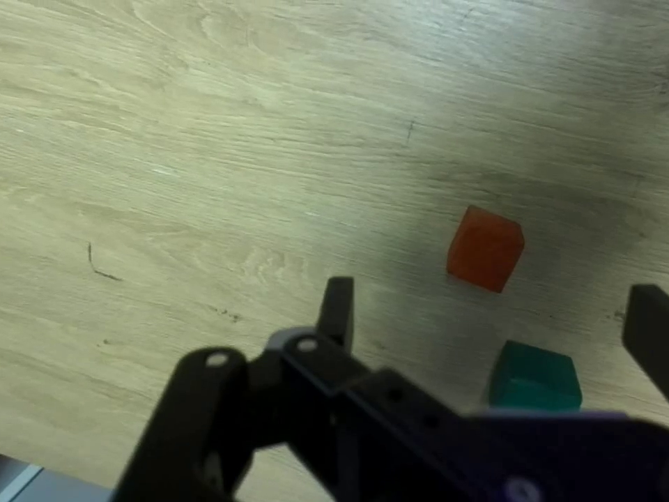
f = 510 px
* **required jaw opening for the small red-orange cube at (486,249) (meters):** 0.04
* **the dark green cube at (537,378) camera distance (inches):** 14
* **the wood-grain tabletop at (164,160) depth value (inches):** 15
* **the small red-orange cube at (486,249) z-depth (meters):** 0.34
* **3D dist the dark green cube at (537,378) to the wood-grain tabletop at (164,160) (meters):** 0.32
